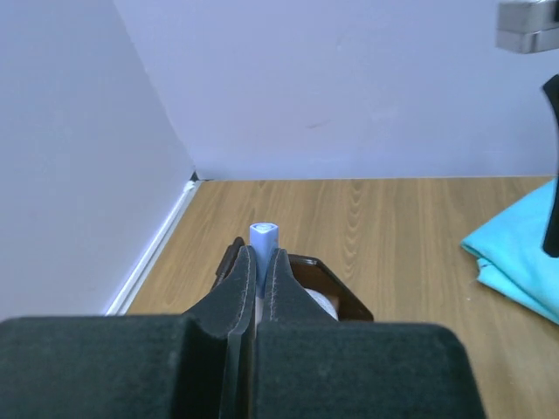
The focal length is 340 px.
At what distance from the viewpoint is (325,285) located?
311mm

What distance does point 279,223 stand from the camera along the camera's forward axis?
20.80 inches

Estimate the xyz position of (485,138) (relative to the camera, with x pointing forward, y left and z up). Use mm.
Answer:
(520, -312, 116)

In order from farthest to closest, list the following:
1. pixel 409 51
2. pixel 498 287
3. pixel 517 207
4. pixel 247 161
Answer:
pixel 247 161 > pixel 409 51 > pixel 517 207 > pixel 498 287

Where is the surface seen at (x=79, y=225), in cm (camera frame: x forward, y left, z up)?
(44.6, 26.6, -1.6)

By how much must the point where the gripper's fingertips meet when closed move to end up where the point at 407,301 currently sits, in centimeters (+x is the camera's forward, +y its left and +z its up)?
(24.3, -15.1, -8.2)

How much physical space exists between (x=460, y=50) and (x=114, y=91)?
0.48 meters

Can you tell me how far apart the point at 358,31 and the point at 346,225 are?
26.3 cm

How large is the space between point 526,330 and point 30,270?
538 mm

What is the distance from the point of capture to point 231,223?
1.818 feet

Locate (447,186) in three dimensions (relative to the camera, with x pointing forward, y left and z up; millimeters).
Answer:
(504, -245, 41)

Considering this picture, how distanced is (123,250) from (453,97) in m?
0.54

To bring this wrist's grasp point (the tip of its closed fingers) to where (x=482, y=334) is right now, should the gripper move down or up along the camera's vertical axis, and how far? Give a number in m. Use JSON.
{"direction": "down", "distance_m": 0.106}

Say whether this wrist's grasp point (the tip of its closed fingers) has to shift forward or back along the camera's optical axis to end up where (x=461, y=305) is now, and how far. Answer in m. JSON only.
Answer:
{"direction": "forward", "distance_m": 0.224}

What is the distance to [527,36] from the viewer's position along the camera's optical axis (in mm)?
156

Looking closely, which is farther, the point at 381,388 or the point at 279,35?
the point at 279,35

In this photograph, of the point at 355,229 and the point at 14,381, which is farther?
the point at 355,229

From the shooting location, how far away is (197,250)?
528 millimetres

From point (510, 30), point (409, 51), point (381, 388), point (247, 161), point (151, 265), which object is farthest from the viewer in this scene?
point (247, 161)

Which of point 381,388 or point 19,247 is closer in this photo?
point 381,388

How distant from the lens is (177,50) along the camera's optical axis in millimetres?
521

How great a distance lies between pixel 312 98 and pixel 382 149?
0.15 m

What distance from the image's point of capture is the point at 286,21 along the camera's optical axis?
0.46 m

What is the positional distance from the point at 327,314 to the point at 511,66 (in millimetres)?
510

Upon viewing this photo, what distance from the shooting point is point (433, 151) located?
554mm

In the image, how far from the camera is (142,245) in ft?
1.82

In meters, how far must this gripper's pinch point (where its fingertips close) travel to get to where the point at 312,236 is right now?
0.35
